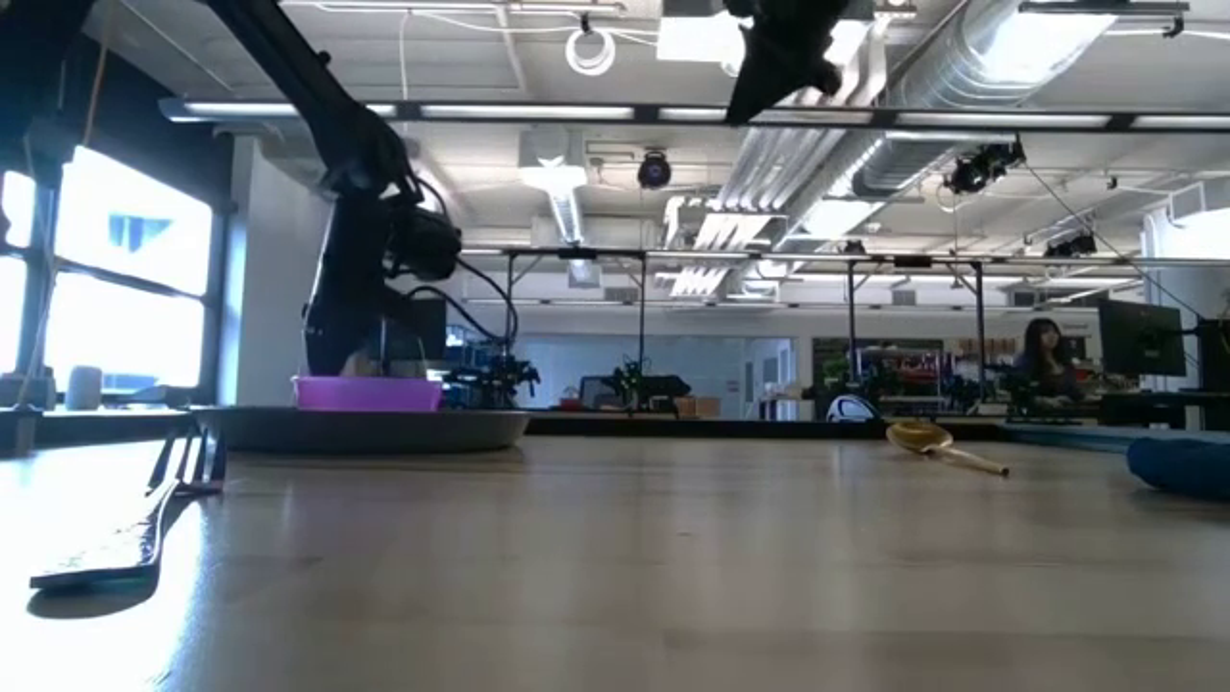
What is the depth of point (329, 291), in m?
0.609
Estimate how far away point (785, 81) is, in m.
0.537
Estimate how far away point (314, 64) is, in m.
0.587
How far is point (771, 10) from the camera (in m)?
0.446
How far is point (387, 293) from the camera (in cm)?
63.3
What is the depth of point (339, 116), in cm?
60.2
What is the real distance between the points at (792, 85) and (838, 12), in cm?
6.3
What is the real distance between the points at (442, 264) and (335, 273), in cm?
12.1
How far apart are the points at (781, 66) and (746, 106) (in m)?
0.043
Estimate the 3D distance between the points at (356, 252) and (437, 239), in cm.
9.4
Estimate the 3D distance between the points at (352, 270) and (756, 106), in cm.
40.7
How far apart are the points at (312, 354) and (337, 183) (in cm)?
16.6
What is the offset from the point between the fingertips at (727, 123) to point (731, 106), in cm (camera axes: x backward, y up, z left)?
1.0, 1.2, -0.2
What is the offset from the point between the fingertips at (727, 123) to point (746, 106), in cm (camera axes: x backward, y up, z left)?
1.9, 0.8, -1.3
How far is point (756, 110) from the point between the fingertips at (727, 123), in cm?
2.7
